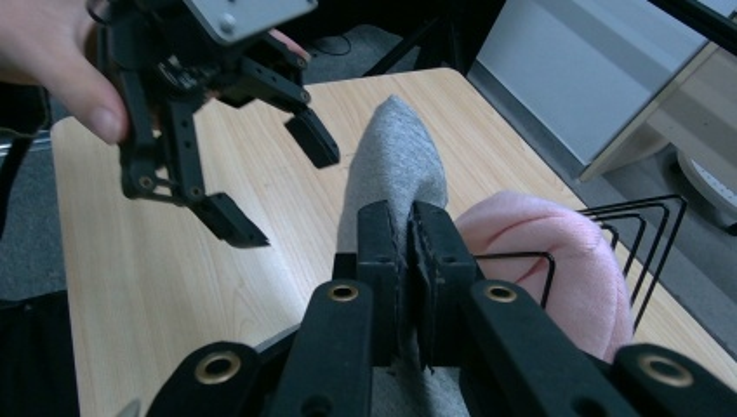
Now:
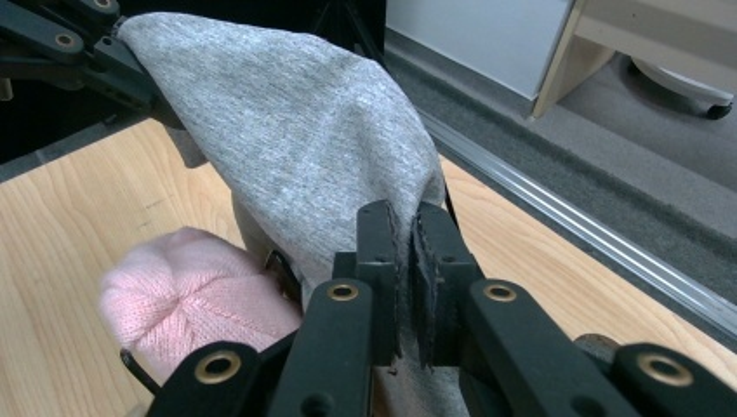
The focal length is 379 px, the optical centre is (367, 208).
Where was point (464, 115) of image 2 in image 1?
hidden
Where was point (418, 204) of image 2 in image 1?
moved
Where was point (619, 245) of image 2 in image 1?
hidden
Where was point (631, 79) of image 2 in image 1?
[671, 175]
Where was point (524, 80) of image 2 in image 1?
[583, 145]
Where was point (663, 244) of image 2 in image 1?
hidden
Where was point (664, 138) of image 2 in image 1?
[687, 237]
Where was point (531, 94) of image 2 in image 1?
[585, 160]
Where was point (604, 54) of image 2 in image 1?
[656, 146]
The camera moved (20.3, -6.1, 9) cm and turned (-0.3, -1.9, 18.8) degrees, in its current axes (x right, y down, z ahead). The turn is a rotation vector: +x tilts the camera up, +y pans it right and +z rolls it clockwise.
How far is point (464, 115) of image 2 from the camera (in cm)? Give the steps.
Match in image 1: hidden, so can't triangulate
Depth ~ 140.7 cm
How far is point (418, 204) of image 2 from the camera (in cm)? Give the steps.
Match in image 1: it moved, so can't triangulate
Depth ~ 10.0 cm
